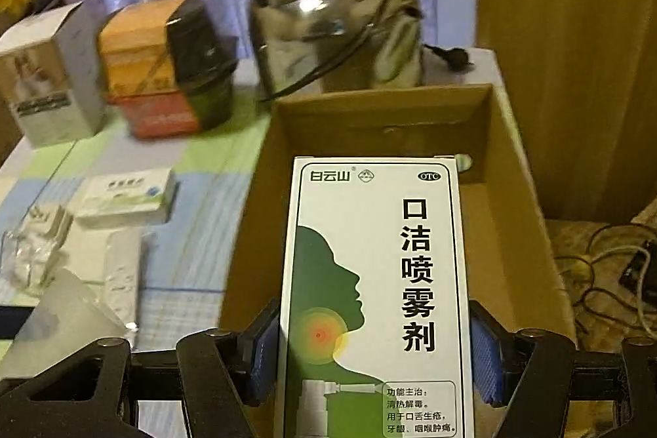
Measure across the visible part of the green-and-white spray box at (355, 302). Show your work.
True span ≈ 4.9 cm
Edges: (280, 302), (467, 302)
Span in the image = 467 - 280 = 187 px
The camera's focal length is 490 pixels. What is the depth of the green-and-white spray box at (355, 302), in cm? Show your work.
Depth = focal length × true span / span in the image = 490 × 4.9 / 187 = 12.8 cm
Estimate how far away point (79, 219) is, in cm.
52.2
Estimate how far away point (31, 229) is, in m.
0.500
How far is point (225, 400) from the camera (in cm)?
7.1
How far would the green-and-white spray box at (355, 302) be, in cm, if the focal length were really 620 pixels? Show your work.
Depth = focal length × true span / span in the image = 620 × 4.9 / 187 = 16.2 cm
